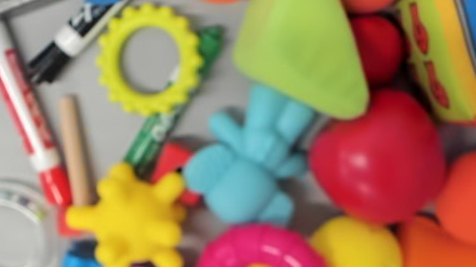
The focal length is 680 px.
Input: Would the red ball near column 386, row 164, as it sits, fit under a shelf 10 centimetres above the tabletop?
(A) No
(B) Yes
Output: (B) Yes
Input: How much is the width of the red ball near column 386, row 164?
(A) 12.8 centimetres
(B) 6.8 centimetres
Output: (B) 6.8 centimetres
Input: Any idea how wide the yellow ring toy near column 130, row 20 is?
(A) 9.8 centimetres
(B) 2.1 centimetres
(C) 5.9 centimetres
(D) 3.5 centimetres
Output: (C) 5.9 centimetres
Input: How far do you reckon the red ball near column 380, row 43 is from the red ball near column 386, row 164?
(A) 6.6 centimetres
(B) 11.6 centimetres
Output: (A) 6.6 centimetres
